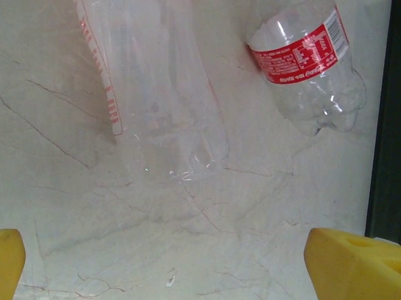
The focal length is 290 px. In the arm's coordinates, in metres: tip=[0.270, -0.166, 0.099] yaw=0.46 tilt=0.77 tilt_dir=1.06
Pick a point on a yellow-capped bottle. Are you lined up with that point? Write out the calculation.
Yellow-capped bottle: at (302, 55)
Going straight down, the gripper lands at: (71, 195)
Gap right in the image ≈ 0.138 m
Gap up in the image ≈ 0.083 m
Image right, in the arm's axes = (cos(yaw), sin(yaw)) = (cos(0.46), sin(0.46)) = (0.896, 0.444)
Image up, in the arm's axes = (-sin(yaw), cos(yaw)) = (-0.444, 0.896)
Move = gap right × image right + gap up × image up = 0.138 × (0.896, 0.444) + 0.083 × (-0.444, 0.896) = (0.087, 0.136) m
Target = tip + move = (0.270, -0.166) + (0.087, 0.136) = (0.357, -0.030) m
Distance to move = √(0.087² + 0.136²) = 0.161 m
Lined up (within 0.02 m)? 0.161 ≥ 0.02, so no
